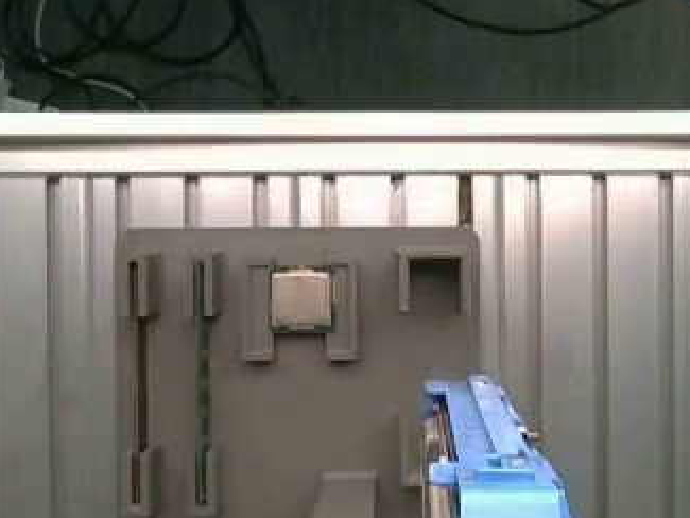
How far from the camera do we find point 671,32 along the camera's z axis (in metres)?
1.306

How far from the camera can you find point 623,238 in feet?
1.580

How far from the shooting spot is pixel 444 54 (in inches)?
52.09

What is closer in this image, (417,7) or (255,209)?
(255,209)

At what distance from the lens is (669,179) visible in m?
0.483

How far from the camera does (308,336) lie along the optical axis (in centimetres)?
48.1

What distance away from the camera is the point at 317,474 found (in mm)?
483

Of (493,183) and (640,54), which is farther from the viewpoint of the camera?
(640,54)

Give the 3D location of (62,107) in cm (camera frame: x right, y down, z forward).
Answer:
(-43.7, -23.7, 136.4)

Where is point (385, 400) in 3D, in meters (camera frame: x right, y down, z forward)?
(0.024, 0.081, 0.480)

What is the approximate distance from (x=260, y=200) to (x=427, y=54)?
2.932 ft

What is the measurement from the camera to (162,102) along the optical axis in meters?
1.352

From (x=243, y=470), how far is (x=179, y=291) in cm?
10.8

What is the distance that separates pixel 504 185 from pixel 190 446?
9.21 inches

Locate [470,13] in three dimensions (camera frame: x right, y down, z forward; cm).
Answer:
(19.9, -38.8, 132.2)

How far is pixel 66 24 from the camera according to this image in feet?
4.487

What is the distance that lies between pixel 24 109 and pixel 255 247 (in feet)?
3.223

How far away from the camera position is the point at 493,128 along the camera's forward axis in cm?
48.6

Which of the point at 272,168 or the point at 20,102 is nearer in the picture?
the point at 272,168

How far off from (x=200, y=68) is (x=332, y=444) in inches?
38.57

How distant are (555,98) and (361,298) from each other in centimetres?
93.7
